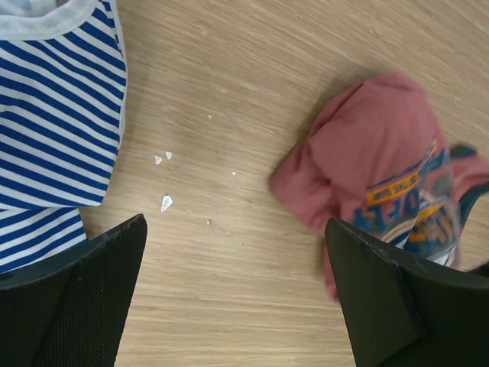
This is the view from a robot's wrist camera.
- Gripper needs to go left or right to reach the small white scrap seen at 166,202? Format: JSON
- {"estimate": "left"}
- How much more must the gripper move forward for its fingers to be level with the small white scrap seen at 166,202 (mm)? Roughly is fine. Format: JSON
- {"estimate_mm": 86}
